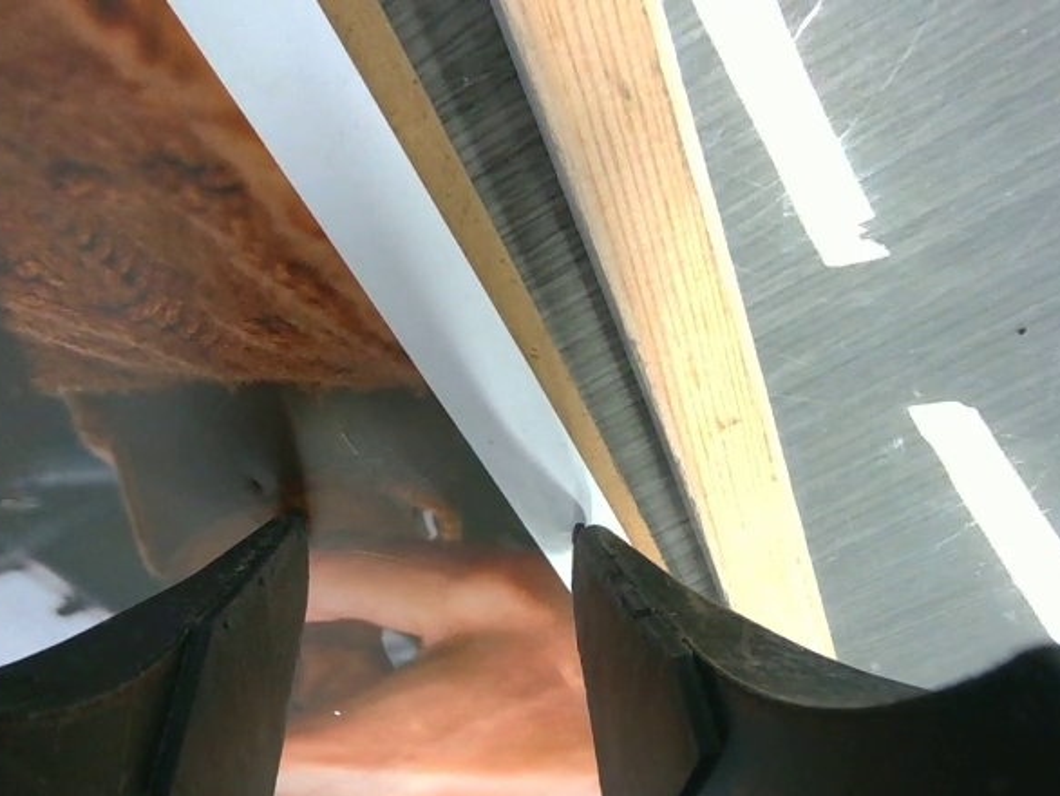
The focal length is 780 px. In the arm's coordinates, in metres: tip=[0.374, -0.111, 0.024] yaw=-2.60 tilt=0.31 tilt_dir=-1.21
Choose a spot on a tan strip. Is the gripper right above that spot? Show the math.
Tan strip: pixel (516, 312)
Going straight down, the gripper lands at: (436, 525)
Offset right in the picture ≈ 0.013 m
Offset up in the picture ≈ 0.045 m
Picture right, in the arm's axes = (cos(yaw), sin(yaw)) = (cos(-2.60), sin(-2.60)) = (-0.857, -0.516)
Picture up, in the arm's axes = (-sin(yaw), cos(yaw)) = (0.516, -0.857)
Move = offset right × picture right + offset up × picture up = 0.013 × (-0.857, -0.516) + 0.045 × (0.516, -0.857) = (0.012, -0.045) m
Goal = tip + move = (0.374, -0.111) + (0.012, -0.045) = (0.386, -0.156) m
Distance to move = √(0.012² + (-0.045)²) = 0.047 m
Lined up (within 0.02 m)? 0.047 ≥ 0.02, so no
